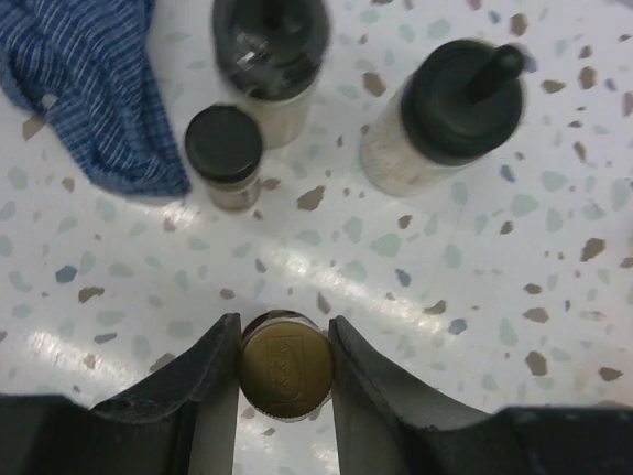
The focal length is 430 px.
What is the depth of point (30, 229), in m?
0.311
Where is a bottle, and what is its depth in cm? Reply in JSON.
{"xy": [458, 109], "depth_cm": 22.2}
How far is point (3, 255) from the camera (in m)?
0.309
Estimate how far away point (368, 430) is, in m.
0.078
